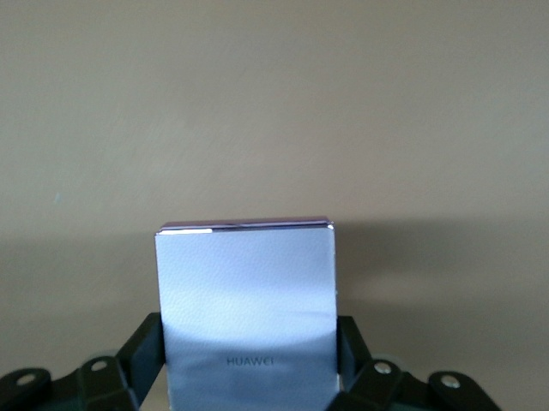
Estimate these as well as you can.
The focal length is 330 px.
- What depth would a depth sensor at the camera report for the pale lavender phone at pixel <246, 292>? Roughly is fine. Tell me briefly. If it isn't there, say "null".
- Approximately 14 centimeters.
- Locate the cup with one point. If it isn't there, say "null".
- null
